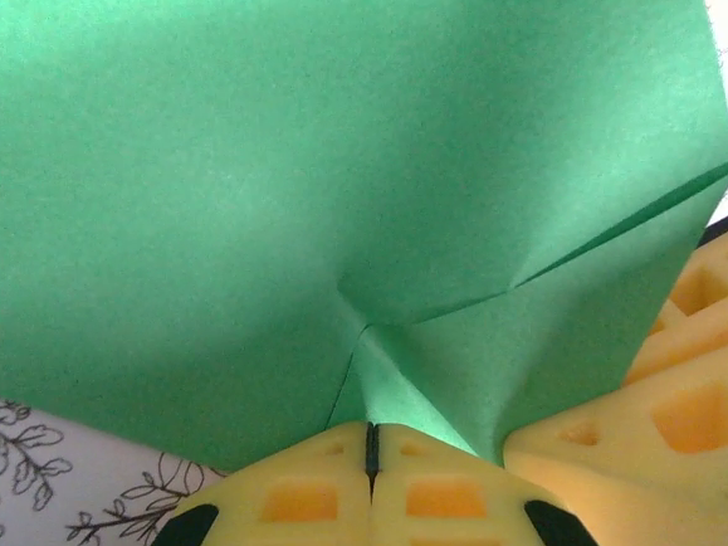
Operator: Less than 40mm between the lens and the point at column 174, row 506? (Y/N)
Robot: N.
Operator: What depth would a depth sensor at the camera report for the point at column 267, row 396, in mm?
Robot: Around 80mm.
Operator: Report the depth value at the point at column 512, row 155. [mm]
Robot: Around 95mm.
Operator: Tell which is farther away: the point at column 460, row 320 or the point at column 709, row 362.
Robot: The point at column 460, row 320.
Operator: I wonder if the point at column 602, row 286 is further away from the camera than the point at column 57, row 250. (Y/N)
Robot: Y.
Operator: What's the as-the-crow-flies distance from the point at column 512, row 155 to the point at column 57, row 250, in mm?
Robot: Around 78mm.
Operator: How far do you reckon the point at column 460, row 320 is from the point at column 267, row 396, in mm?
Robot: Around 39mm.
